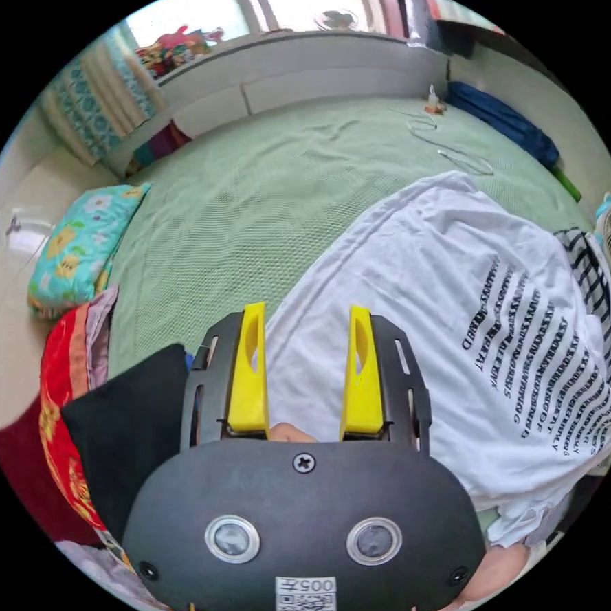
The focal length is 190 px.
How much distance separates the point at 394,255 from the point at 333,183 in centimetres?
20.2

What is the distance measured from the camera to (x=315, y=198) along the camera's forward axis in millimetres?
319

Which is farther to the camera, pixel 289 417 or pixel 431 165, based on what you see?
pixel 431 165

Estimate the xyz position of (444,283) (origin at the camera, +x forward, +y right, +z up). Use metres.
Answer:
(0.215, 0.182, 0.031)

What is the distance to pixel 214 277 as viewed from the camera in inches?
11.59

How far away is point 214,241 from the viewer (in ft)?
1.10

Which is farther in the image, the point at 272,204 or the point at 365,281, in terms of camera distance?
the point at 272,204

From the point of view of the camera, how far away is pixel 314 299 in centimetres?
22.7

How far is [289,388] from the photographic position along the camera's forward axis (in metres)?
0.20

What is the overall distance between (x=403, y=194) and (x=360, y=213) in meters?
0.09

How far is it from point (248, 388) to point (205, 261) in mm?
312

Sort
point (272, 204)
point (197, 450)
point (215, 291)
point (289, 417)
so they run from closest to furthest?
point (197, 450) → point (289, 417) → point (215, 291) → point (272, 204)

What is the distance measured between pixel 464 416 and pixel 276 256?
329mm

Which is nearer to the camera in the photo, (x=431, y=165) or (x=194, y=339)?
(x=194, y=339)

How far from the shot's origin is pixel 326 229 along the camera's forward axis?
277mm

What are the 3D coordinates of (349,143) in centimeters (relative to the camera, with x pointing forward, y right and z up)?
(42.7, 12.1, 45.5)

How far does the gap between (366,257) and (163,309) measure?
353mm

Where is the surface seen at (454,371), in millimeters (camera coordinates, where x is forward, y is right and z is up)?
(175, 173, -74)

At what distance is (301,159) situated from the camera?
40.2 centimetres

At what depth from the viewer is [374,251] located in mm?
248

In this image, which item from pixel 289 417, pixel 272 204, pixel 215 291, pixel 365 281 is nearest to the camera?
pixel 289 417

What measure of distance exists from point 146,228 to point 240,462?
26.74 inches

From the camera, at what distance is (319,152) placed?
408 millimetres
